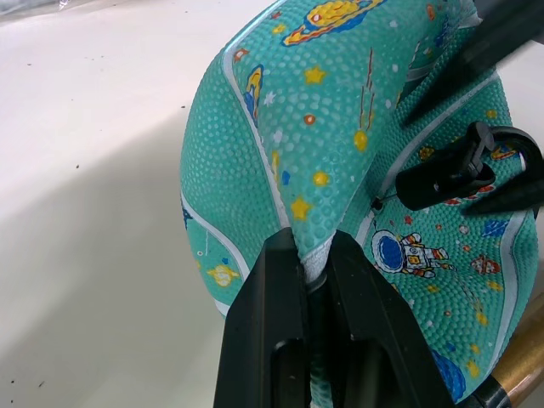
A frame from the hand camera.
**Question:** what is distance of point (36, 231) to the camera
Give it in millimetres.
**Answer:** 204 millimetres

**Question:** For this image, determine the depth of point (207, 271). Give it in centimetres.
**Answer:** 13.4 centimetres

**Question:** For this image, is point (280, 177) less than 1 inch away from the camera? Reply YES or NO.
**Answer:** NO

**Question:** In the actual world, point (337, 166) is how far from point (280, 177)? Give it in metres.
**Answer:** 0.012 metres

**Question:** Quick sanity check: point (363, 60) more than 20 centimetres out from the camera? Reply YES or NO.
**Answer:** NO

